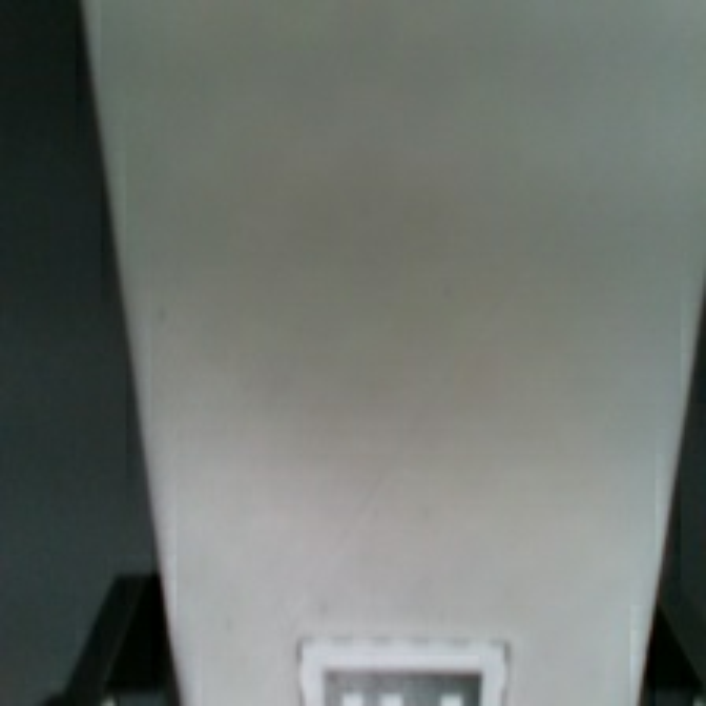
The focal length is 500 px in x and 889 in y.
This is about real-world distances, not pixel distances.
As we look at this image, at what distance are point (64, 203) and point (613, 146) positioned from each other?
0.08 meters

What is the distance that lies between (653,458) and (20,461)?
10.5 cm

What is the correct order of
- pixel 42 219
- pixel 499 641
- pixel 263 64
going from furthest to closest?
pixel 42 219 > pixel 499 641 > pixel 263 64

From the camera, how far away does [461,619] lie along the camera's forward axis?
6.0 cm

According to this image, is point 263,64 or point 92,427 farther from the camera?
point 92,427

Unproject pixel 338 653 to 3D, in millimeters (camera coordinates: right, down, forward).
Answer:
(-2, 22, 63)

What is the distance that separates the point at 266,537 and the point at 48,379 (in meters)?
0.06

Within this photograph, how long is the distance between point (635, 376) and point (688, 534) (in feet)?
0.18

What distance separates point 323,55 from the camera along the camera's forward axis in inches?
1.80

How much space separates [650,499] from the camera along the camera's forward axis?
55 millimetres

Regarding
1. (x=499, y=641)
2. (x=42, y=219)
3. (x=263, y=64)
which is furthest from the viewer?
(x=42, y=219)

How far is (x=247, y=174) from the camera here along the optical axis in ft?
0.13

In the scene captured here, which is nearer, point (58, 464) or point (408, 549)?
point (408, 549)

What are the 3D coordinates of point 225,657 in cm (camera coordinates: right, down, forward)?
(-1.7, 2.2, 6.3)

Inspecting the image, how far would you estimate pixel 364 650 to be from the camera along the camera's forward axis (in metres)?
0.06

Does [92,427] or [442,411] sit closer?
[442,411]

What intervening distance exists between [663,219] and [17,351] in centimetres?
10.0

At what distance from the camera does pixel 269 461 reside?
54 millimetres

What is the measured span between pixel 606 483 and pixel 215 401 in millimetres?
42

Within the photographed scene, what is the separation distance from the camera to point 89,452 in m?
0.09

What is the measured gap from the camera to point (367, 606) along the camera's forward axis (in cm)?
6.0

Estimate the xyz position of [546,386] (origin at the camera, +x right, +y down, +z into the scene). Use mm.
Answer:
(20, 2, 52)

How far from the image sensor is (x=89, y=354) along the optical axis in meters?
0.09
